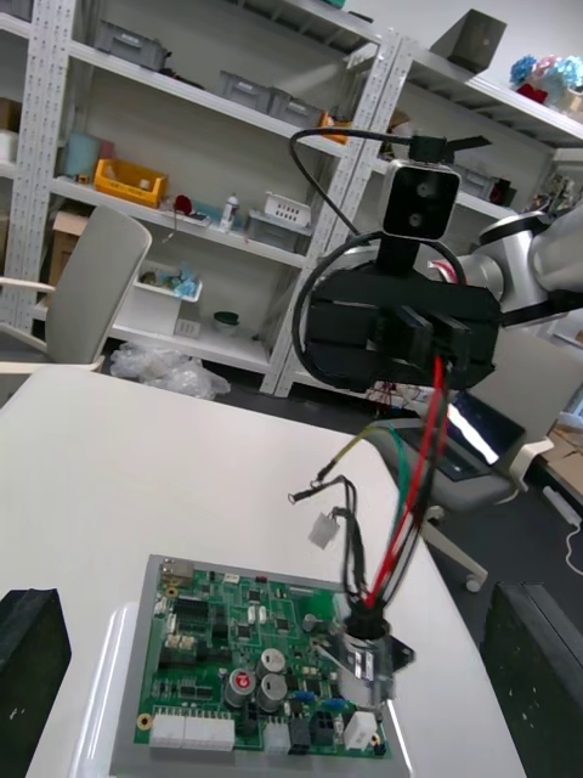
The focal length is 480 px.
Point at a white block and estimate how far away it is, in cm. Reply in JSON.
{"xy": [361, 727], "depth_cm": 30.4}
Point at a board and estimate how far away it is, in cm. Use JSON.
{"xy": [197, 633], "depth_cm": 35.5}
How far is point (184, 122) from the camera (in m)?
2.66
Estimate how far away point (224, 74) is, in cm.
230.2
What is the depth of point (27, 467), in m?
0.67
